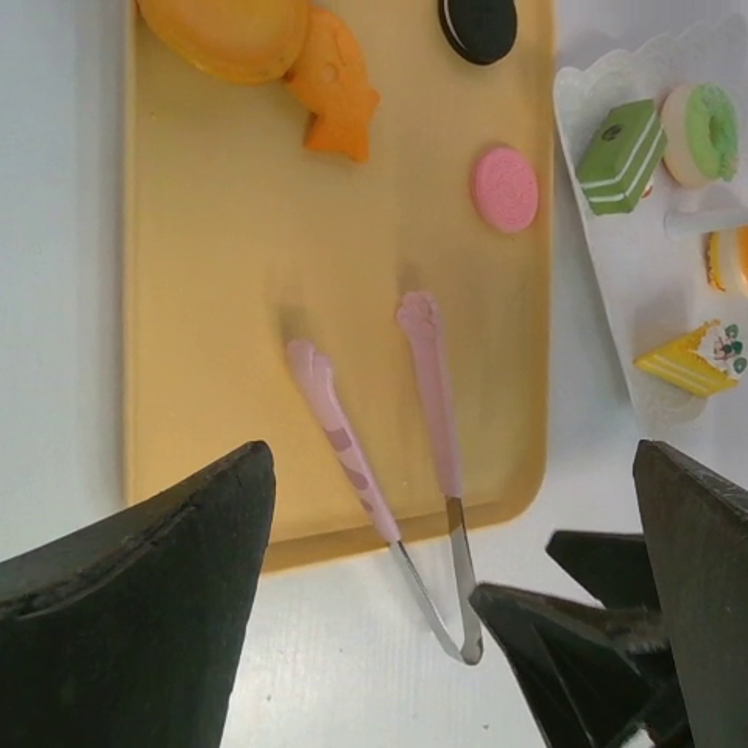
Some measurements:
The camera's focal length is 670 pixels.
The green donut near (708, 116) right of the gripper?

yes

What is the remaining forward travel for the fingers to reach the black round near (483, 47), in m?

0.263 metres

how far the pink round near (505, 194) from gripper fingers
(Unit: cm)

24.1 centimetres

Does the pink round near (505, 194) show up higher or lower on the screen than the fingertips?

higher

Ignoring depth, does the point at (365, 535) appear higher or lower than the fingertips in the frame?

lower

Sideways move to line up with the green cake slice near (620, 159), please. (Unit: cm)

right 9.5 centimetres

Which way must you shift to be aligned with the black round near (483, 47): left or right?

right

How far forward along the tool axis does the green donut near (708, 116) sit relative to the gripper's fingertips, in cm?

34.0 centimetres

